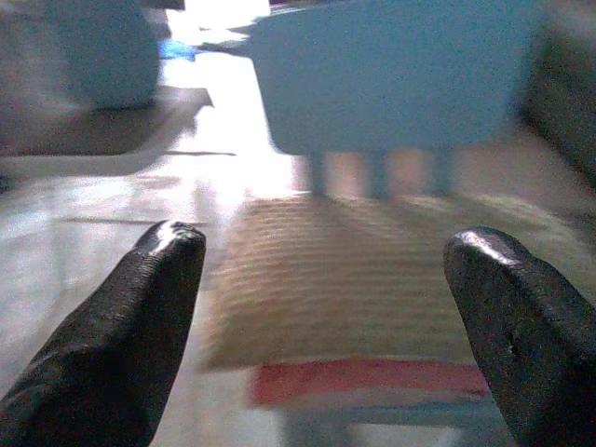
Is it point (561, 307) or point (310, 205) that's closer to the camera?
point (561, 307)
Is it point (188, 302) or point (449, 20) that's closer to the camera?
point (188, 302)
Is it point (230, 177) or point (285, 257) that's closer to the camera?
point (285, 257)
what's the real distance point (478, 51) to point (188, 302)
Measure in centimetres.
46.8 cm
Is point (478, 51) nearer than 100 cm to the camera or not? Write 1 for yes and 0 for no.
1
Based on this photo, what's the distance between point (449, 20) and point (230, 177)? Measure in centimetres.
90.9 cm
